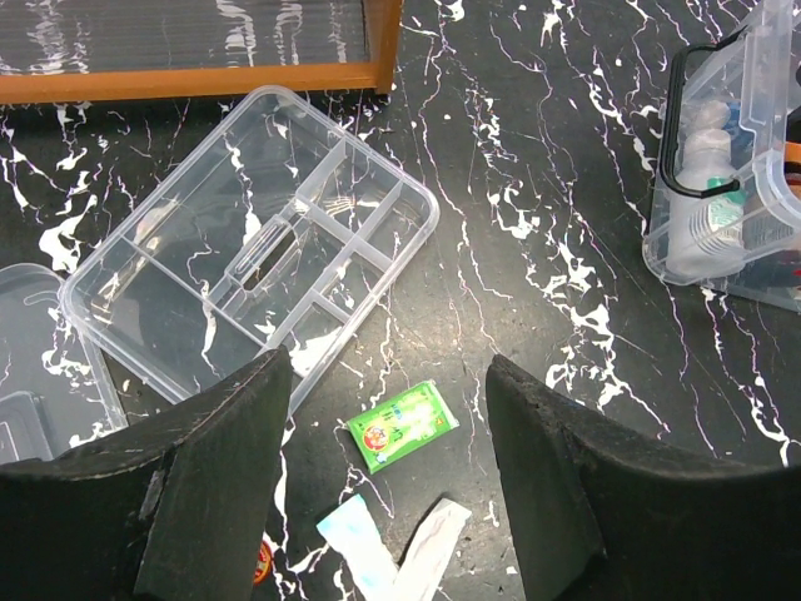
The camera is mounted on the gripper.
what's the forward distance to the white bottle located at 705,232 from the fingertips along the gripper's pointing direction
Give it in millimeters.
Roughly 148 millimeters.
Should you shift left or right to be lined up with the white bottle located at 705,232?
Right.
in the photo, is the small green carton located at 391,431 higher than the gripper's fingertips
No.
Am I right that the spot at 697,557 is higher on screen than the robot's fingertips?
No.
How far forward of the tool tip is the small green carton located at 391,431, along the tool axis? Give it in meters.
Roughly 0.049 meters.
